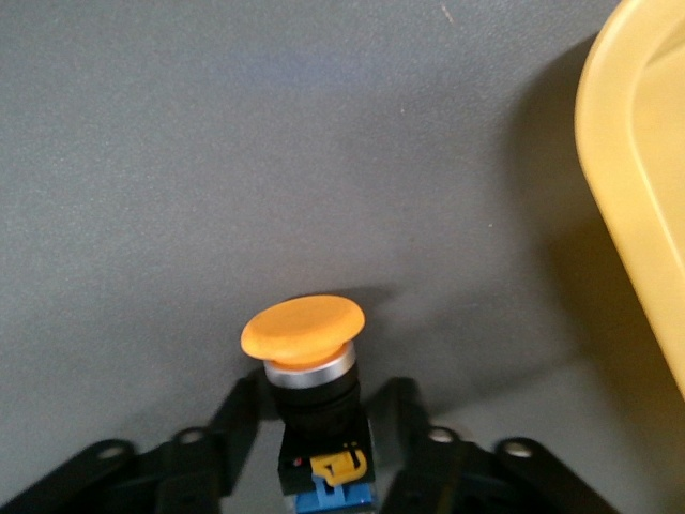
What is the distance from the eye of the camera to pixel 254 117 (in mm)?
133

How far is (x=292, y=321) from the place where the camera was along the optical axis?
0.131 meters

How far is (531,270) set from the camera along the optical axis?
0.481 ft

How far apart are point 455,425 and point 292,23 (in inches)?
6.08

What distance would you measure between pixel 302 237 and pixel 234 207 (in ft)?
0.081

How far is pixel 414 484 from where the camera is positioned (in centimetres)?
8.8

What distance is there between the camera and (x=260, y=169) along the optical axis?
137 millimetres

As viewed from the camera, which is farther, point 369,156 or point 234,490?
point 234,490

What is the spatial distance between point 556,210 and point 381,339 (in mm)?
76

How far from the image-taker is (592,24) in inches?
5.04

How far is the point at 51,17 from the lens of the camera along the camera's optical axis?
12.5 cm

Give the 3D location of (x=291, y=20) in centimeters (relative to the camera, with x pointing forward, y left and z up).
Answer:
(12.7, 1.7, 7.4)

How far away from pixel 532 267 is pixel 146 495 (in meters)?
0.137

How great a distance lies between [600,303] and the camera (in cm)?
14.9

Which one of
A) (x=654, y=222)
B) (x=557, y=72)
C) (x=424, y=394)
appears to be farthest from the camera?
(x=424, y=394)

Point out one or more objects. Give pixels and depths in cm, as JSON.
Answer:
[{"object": "yellow tray", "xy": [642, 170], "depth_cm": 10.7}]

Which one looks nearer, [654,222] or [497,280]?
[654,222]

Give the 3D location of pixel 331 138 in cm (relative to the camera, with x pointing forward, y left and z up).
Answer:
(13.6, 0.5, 3.9)
